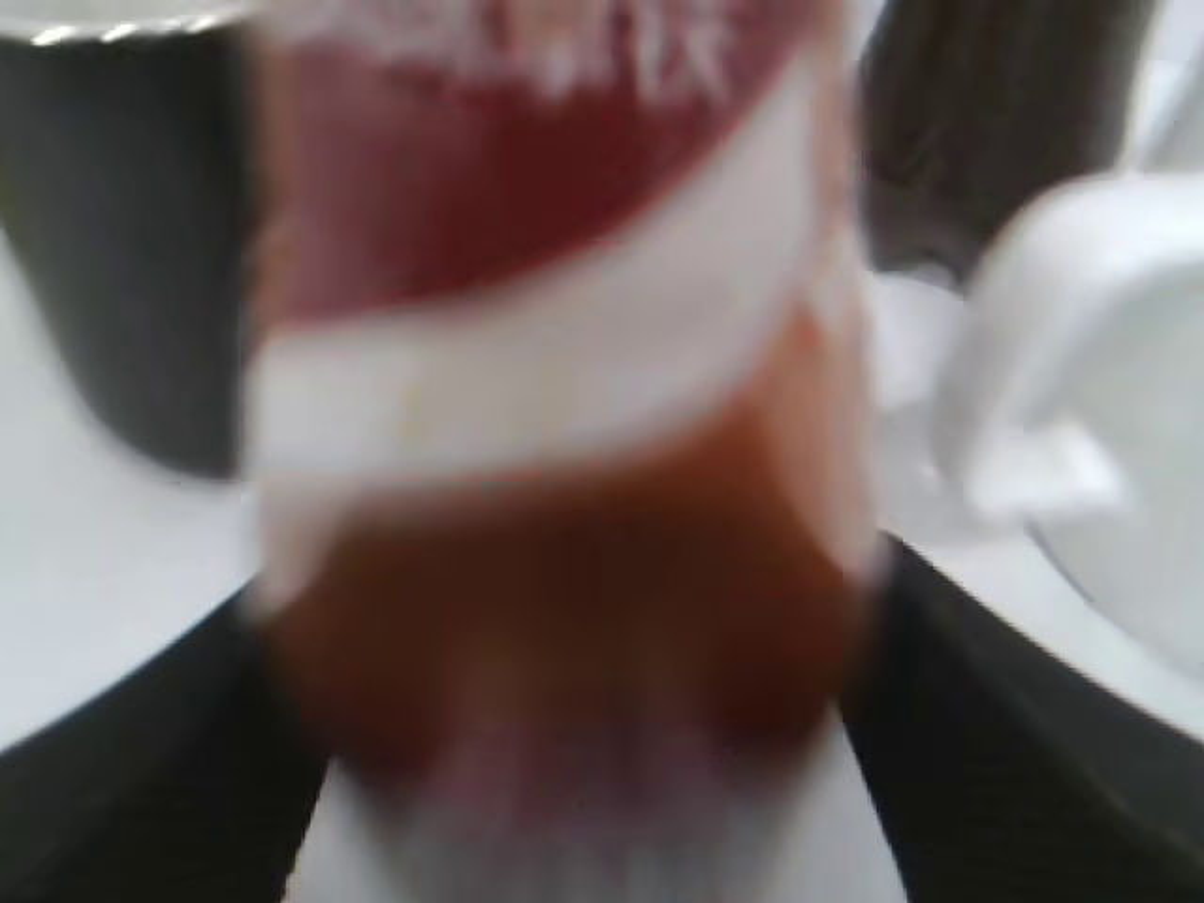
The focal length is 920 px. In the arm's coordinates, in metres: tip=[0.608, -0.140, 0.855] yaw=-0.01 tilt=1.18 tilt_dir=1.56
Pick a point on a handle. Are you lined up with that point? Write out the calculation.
Handle: at (1105, 243)
Spot straight below the gripper: (596, 666)
Offset right in the image ~ 0.064 m
Offset up in the image ~ 0.029 m
Image right, in the arm's axes = (cos(yaw), sin(yaw)) = (cos(-0.01), sin(-0.01)) = (1.000, -0.010)
Image up, in the arm's axes = (-sin(yaw), cos(yaw)) = (0.010, 1.000)
Move = offset right * image right + offset up * image up = 0.064 * (1.000, -0.010) + 0.029 * (0.010, 1.000) = (0.064, 0.028) m
Target = tip + move = (0.608, -0.140) + (0.064, 0.028) = (0.672, -0.112) m
Distance to move = sqrt(0.064**2 + 0.028**2) = 0.070 m
Lined up (within 0.02 m)? 0.070 >= 0.02, so no
